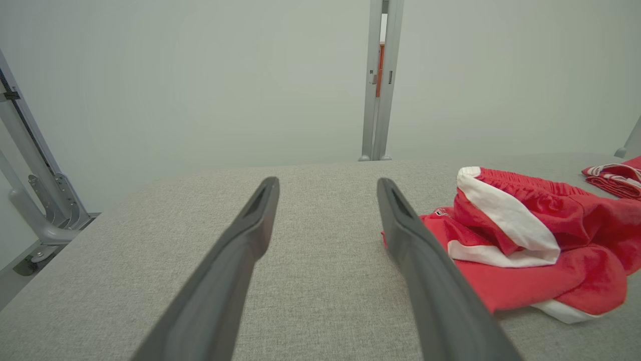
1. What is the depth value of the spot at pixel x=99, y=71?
About 62.7 cm.
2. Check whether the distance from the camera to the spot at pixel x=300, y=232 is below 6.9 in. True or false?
False.
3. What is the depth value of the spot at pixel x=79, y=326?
About 20.7 cm.
